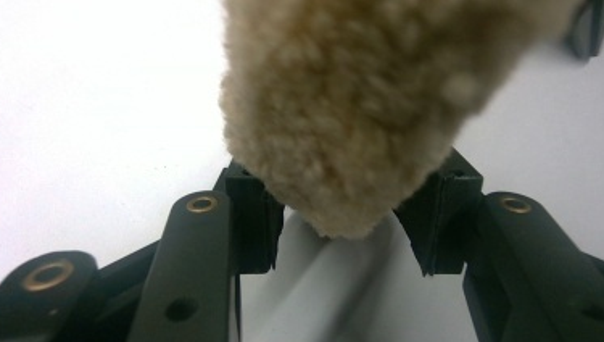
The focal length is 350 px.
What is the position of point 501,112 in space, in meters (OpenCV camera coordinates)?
(0.076, -0.022, 0.129)

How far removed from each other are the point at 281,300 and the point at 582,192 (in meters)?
0.10

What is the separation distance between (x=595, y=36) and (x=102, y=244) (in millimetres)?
196

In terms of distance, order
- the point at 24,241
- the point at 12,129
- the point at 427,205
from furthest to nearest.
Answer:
the point at 12,129
the point at 24,241
the point at 427,205

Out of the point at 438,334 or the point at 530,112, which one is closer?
the point at 438,334

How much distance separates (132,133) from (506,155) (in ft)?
0.47

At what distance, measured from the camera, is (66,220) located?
128 millimetres

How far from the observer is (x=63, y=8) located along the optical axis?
7.61 inches

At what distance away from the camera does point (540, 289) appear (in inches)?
1.94

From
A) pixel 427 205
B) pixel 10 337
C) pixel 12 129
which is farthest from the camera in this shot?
pixel 12 129

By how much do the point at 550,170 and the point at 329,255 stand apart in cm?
8.1

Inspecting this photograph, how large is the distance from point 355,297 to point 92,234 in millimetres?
92

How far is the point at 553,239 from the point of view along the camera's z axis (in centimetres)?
5.9

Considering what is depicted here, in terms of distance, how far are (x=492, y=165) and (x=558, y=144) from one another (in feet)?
0.09

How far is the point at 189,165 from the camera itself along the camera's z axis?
0.13 metres

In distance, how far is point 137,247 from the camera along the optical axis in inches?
4.71

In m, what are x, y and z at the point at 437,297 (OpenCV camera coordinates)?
(0.040, 0.037, 0.101)

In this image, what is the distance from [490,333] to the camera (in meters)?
0.06

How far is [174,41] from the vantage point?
6.68 inches

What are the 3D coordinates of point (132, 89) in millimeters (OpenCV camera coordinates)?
(-75, -36, 157)

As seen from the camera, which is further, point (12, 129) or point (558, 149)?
point (12, 129)

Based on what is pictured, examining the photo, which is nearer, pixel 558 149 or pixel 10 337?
pixel 10 337

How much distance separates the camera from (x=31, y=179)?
13.9 centimetres
